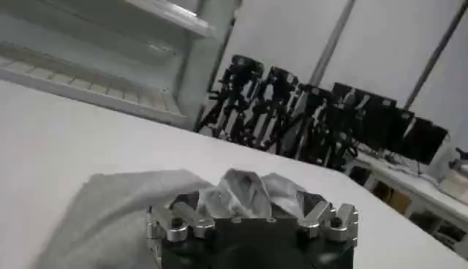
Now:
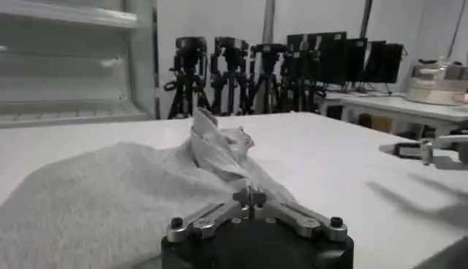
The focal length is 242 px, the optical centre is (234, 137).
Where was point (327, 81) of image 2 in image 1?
[361, 140]
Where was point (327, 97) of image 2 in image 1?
[358, 157]
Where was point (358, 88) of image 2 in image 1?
[388, 156]
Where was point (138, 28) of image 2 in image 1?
[207, 36]
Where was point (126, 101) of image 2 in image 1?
[168, 95]
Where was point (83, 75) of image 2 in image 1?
[139, 59]
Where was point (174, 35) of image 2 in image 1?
[232, 48]
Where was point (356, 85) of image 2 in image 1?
[386, 152]
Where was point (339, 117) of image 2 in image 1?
[364, 181]
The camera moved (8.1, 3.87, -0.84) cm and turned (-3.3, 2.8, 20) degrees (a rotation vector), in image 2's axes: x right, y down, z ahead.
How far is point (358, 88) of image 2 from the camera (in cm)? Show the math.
Match in image 1: (388, 156)
Lens distortion: small
Corrected for the turn = (388, 156) rotated by (3.3, -2.8, -20) degrees = (367, 92)
Parallax in x = 367 - 358 = 9 px, too small to triangulate
Depth by eye ≈ 205.6 cm
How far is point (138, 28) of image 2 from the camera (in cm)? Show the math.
Match in image 1: (207, 36)
Lens distortion: small
Corrected for the turn = (207, 36) rotated by (3.3, -2.8, -20) degrees = (158, 36)
Parallax in x = 158 - 138 = 20 px
Pixels from centre = 158 - 234 = -76 px
Depth = (focal length * move right - pixels from centre * move ahead) / parallax = (242 * 8.1 - (-76) * (-0.84)) / 20 = (1960.2 - 63.84) / 20 = 1896.36 / 20 = 94.8 cm
